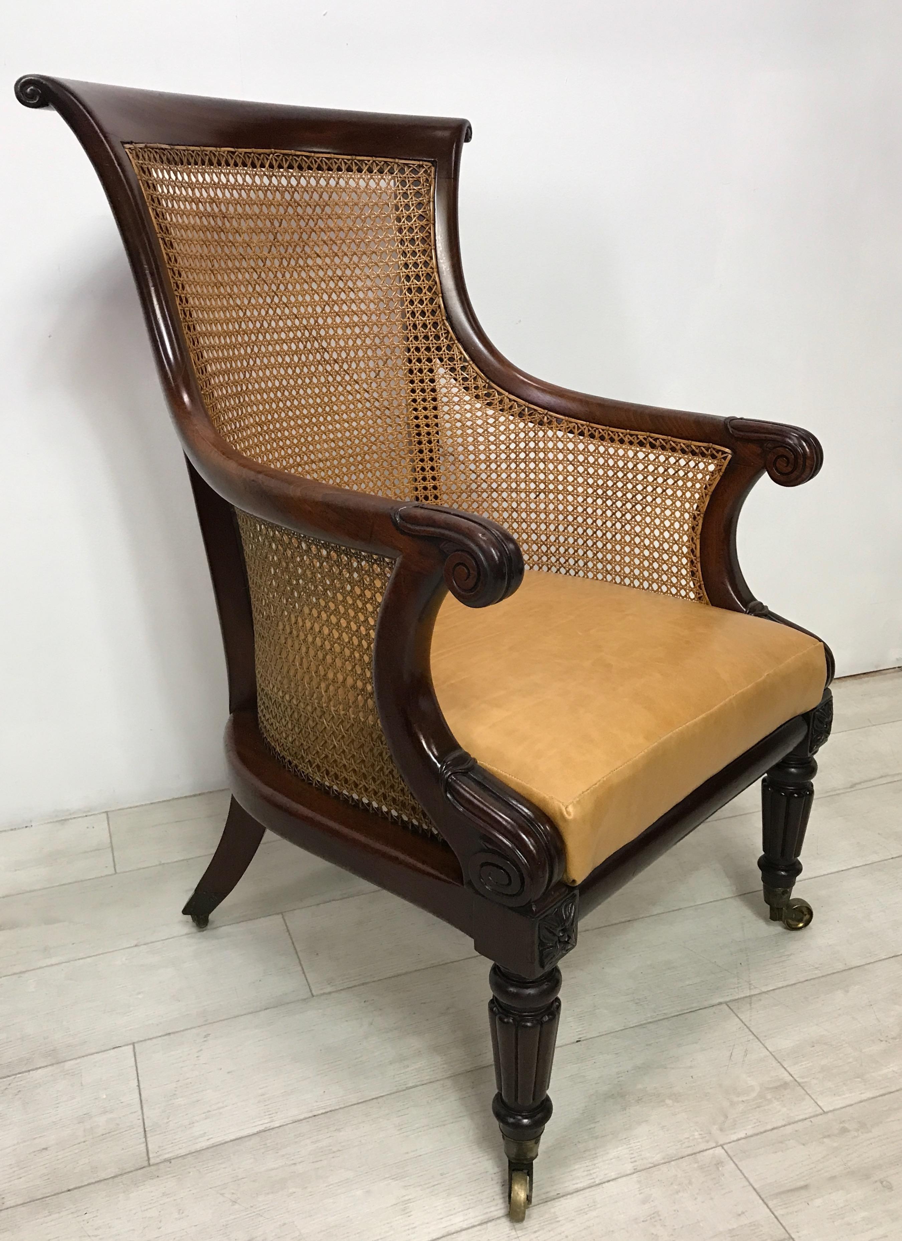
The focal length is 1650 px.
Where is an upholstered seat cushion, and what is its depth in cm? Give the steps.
Position in the image: (614, 699)
Opposite edges: (439, 699), (819, 695)
Span in pixels = √((819 − 439)² + (699 − 695)²) = 380 px
True span ≈ 41.1 cm
Distance = focal length × true span / span in pixels = 1650 × 41.1 / 380 = 178.5 cm
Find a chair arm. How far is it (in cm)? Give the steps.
Position in the image: (401, 653)
Opposite edges: (196, 418), (542, 891)
Span in pixels = √((542 − 196)² + (891 − 418)²) = 586 px
True span ≈ 57.1 cm
Distance = focal length × true span / span in pixels = 1650 × 57.1 / 586 = 160.8 cm
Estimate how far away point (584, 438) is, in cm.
212.0
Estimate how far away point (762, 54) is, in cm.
255.9
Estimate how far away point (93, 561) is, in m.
2.434
